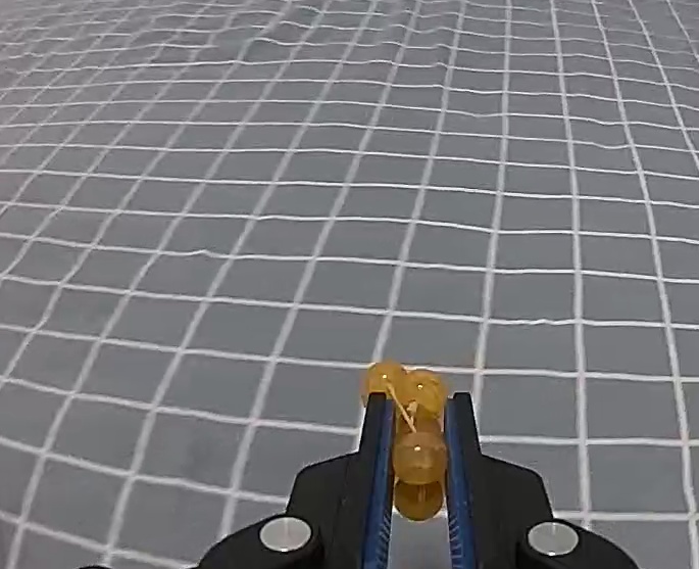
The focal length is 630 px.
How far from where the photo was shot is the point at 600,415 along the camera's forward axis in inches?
10.62

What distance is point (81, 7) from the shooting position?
28.03 inches

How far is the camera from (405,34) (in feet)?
1.91

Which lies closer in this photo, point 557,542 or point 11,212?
point 557,542

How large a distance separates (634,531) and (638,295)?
0.463ft

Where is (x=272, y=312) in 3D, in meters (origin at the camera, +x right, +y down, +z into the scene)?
(-0.041, 0.015, 0.332)

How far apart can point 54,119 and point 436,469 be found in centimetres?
52.7

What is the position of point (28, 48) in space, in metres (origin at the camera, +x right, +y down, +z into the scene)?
(-0.393, -0.273, 0.645)

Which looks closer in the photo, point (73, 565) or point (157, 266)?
point (73, 565)

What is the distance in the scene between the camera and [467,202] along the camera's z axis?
15.36 inches

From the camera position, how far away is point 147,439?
278 mm

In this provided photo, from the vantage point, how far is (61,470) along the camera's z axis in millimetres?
268

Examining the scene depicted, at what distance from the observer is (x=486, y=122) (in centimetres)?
46.3

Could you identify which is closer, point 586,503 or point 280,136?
point 586,503

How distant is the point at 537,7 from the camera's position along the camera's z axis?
0.62 metres

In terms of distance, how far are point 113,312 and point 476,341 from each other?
0.20m

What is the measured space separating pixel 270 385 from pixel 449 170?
0.665 ft
